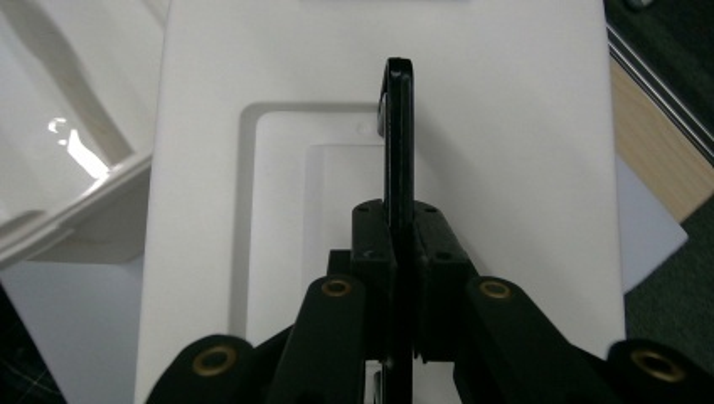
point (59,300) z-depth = 29 cm.
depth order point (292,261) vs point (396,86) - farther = Point (292,261).
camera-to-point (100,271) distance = 30 cm.
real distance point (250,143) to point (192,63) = 3 cm.
